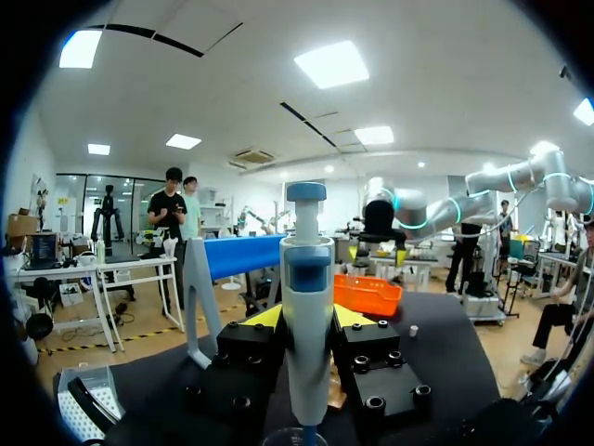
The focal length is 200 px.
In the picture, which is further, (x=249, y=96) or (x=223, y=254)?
(x=249, y=96)

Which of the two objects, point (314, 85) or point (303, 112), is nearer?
point (314, 85)

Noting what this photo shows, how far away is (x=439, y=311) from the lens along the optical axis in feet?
1.813

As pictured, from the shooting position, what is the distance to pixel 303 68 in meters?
1.429

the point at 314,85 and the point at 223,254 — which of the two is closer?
the point at 223,254

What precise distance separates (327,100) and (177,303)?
2.828 metres

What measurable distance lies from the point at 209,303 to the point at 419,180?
18.500ft

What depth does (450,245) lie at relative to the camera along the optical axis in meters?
3.894

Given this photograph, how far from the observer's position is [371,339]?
7.3 centimetres

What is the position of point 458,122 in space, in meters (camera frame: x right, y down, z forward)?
(2.293, -1.660, 1.936)

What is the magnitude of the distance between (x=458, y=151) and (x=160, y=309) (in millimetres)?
5570

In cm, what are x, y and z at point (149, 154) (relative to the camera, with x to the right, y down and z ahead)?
(-350.1, -174.3, 311.3)

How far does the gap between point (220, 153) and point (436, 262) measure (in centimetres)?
431.0

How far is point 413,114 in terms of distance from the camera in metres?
2.133

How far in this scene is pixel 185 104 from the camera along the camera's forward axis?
181.3 cm

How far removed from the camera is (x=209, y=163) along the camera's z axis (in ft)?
14.115

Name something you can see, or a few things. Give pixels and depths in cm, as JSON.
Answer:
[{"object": "pipette", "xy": [306, 316], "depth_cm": 9.2}]

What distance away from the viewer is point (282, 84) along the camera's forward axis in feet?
5.725
